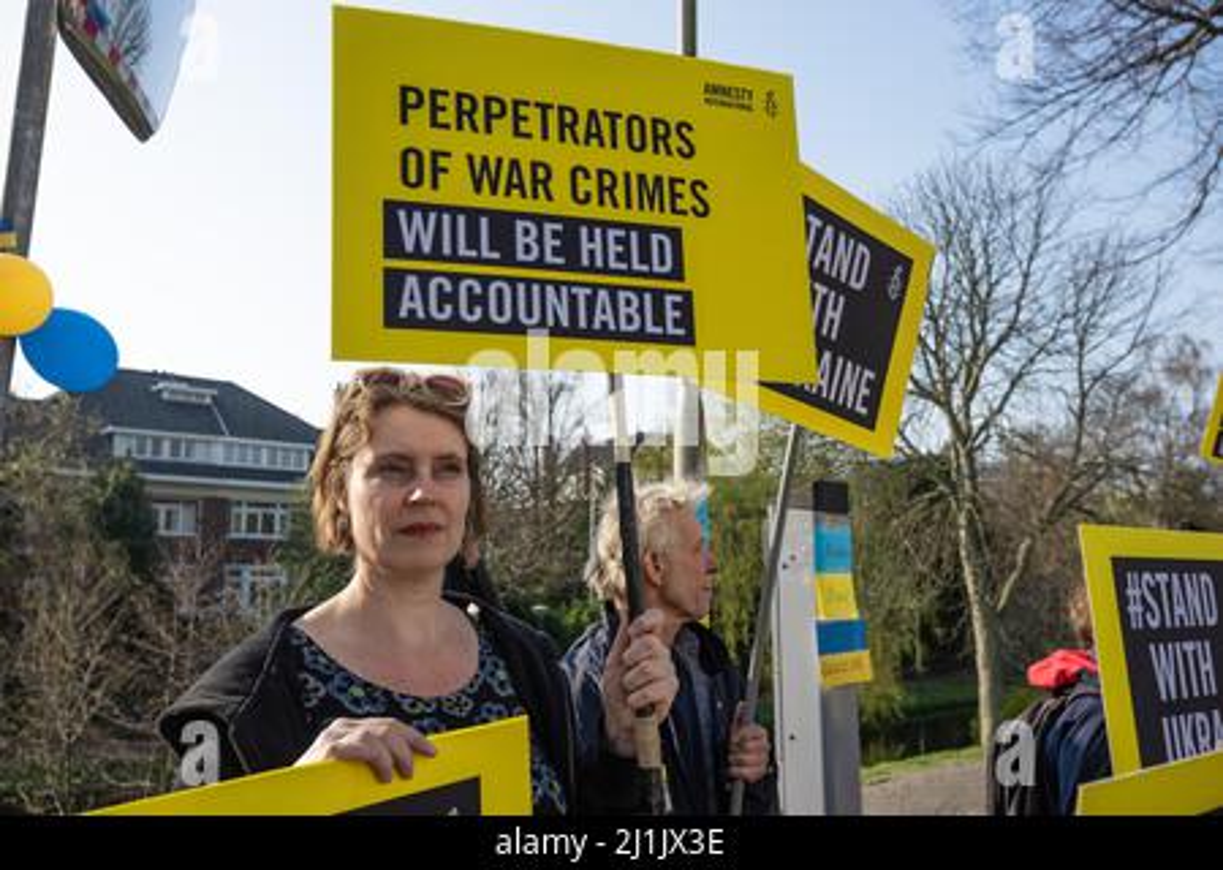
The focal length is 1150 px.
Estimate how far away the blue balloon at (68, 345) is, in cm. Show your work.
Opposite edges: (49, 313), (107, 383)
Physical size ≈ 20.7 cm
Size in pixels = √((107 − 49)² + (383 − 313)²) = 91 px
Depth = focal length × physical size / size in pixels = 1150 × 20.7 / 91 = 261.6 cm
